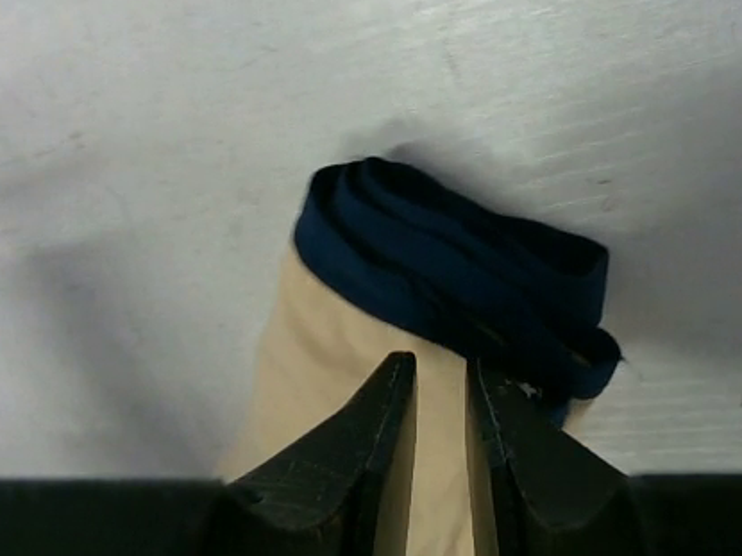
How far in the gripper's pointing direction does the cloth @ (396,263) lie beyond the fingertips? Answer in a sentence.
Only counting the approach direction, the cloth @ (396,263) is forward of the fingertip plane by 0.013 metres.

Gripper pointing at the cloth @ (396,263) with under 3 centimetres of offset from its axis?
yes

